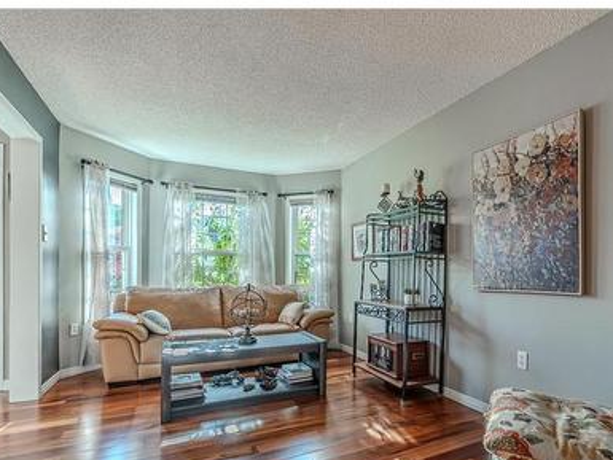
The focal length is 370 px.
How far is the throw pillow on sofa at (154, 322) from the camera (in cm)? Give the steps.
Edge pixels: (143, 311), (168, 334)
Real size: about 31.5 cm
Apparent size = sqrt((168 - 143)^2 + (334 - 311)^2) = 34 px
Depth = focal length * real size / apparent size = 370 * 31.5 / 34 = 342.8 cm
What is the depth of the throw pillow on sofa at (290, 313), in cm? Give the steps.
Edge pixels: (279, 314), (303, 314)
Real size: about 26.1 cm
Apparent size = 303 - 279 = 24 px
Depth = focal length * real size / apparent size = 370 * 26.1 / 24 = 402.4 cm
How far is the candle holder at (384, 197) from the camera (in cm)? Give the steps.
Edge pixels: (389, 183), (382, 212)
Real size: about 28.6 cm
Apparent size = sqrt((389 - 382)^2 + (212 - 183)^2) = 30 px
Depth = focal length * real size / apparent size = 370 * 28.6 / 30 = 352.7 cm
